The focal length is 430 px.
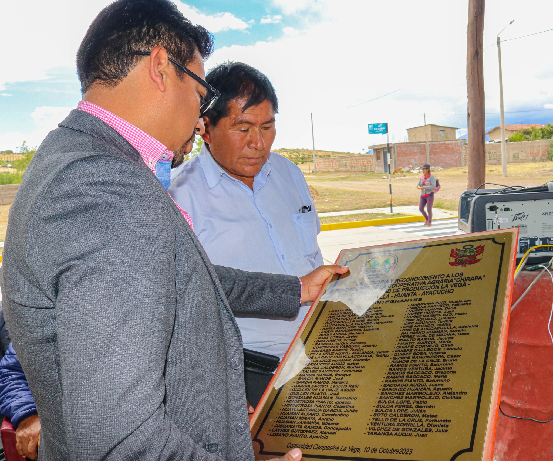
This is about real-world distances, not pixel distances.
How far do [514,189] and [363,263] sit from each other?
1.07 m

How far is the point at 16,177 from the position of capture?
84.1 ft

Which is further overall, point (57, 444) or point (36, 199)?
point (57, 444)

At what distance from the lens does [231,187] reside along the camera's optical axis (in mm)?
1862

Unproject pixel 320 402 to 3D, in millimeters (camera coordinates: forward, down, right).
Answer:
(1011, 405, 103)

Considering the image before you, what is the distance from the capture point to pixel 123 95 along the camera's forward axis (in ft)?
2.71

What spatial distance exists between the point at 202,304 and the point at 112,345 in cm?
20

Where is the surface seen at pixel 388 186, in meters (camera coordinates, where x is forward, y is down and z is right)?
(25.62, -2.64, 6.70)

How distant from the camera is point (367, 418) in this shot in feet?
3.01

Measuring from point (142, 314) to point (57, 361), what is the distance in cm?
21

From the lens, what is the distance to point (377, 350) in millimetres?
1043

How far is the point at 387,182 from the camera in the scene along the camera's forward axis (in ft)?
93.1

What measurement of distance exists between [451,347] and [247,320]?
0.91 metres

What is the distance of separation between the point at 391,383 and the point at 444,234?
969 cm

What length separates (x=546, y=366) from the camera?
179cm

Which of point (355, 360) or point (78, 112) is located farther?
point (355, 360)

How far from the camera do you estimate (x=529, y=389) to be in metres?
1.82

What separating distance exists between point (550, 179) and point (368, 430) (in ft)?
74.6

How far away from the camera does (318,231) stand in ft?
7.06

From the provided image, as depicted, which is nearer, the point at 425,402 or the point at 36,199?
the point at 36,199

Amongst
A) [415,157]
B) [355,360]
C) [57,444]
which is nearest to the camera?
[57,444]

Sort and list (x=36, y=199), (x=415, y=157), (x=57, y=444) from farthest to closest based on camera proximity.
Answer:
(x=415, y=157) → (x=57, y=444) → (x=36, y=199)

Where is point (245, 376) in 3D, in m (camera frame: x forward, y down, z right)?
(1.69, 0.57, -0.12)
